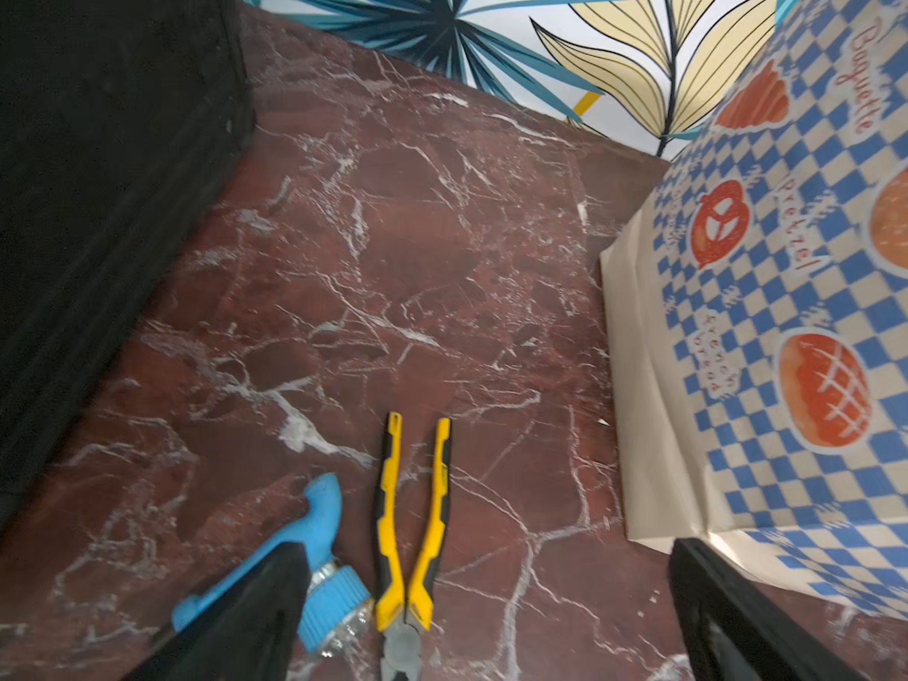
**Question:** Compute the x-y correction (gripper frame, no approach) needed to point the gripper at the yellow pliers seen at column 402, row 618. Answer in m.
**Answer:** left: 0.052 m / down: 0.158 m

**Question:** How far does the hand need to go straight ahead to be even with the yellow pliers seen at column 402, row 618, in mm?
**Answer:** 72 mm

